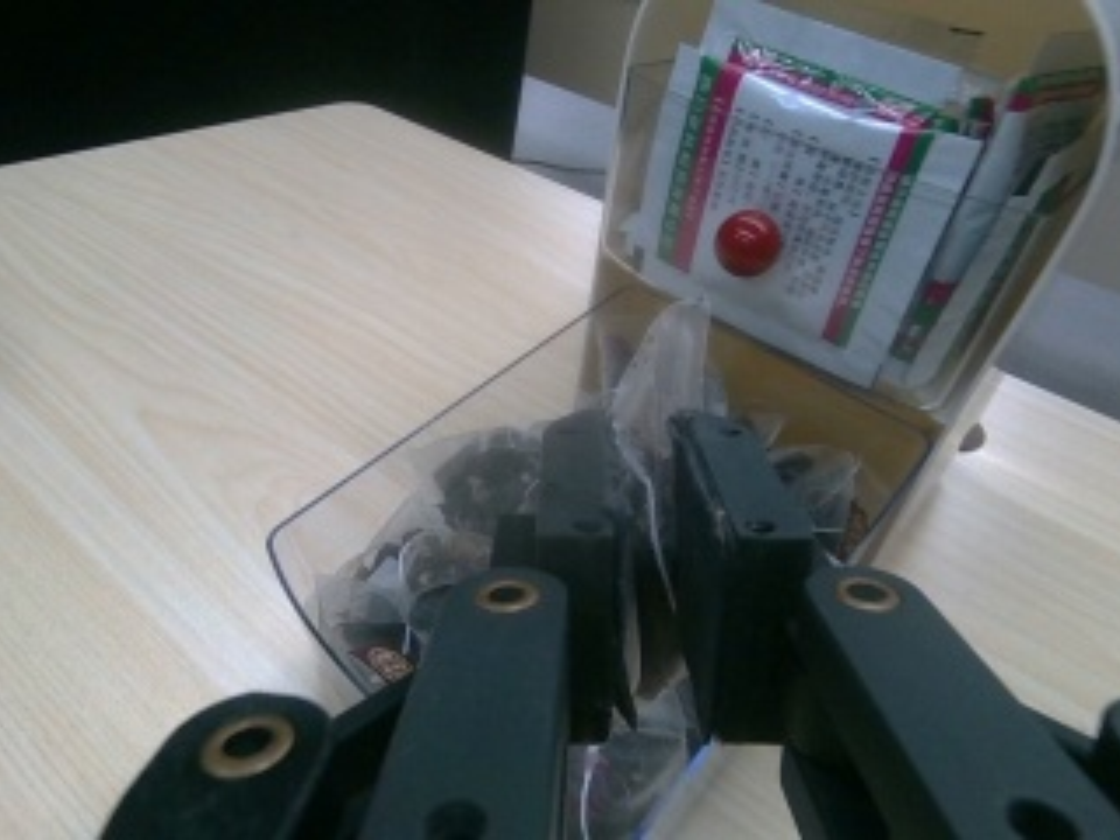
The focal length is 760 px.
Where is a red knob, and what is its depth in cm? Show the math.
Pixel: (747, 243)
Edges: (715, 243), (782, 243)
Size in pixels = 782 - 715 = 67 px
True size ≈ 1.7 cm
Depth = focal length × true size / size in pixels = 760 × 1.7 / 67 = 19.3 cm
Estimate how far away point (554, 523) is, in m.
0.08
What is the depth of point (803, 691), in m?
0.07
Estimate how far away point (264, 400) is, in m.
0.34
